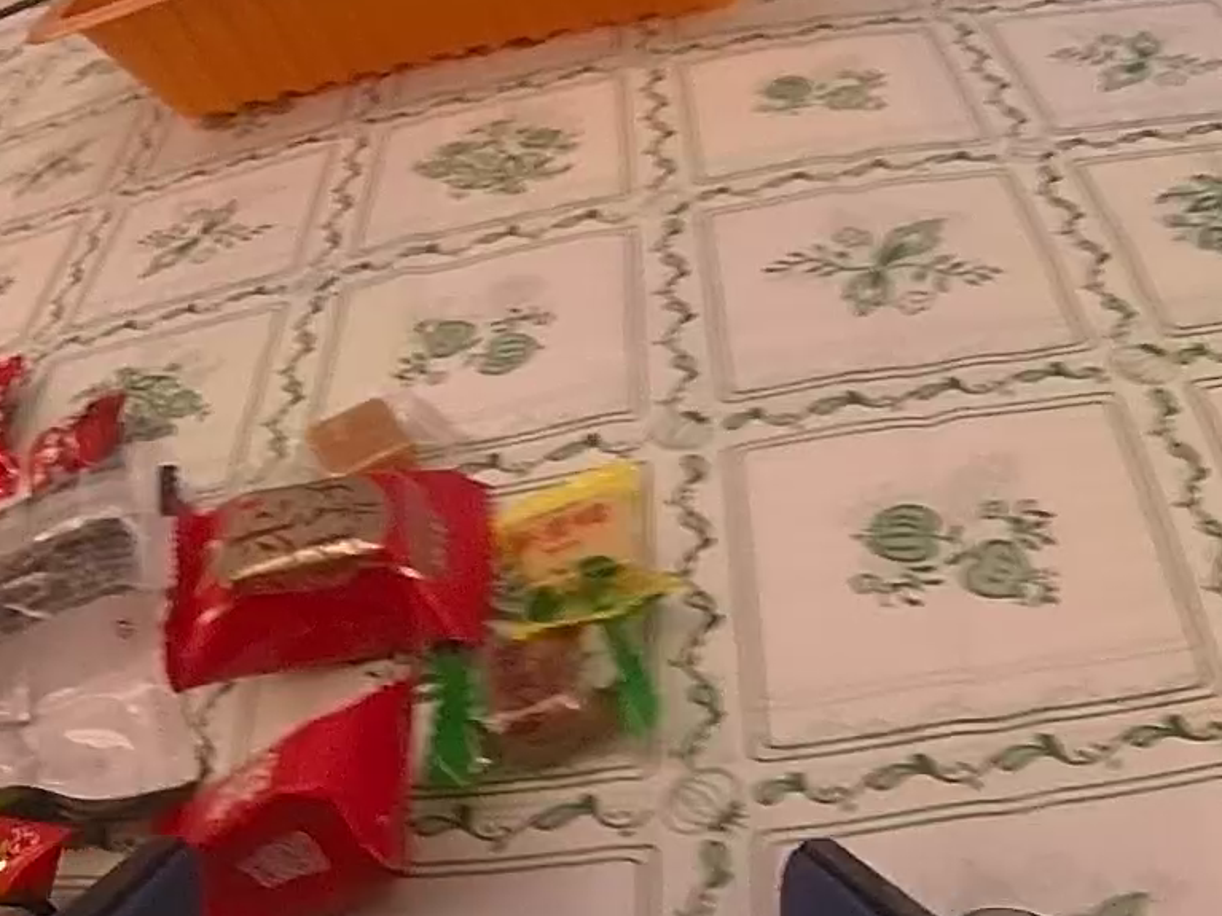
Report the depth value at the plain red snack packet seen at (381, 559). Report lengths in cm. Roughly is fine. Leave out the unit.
22

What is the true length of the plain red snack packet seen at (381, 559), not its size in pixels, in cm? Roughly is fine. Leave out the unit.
6

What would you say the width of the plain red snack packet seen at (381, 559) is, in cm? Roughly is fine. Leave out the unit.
4

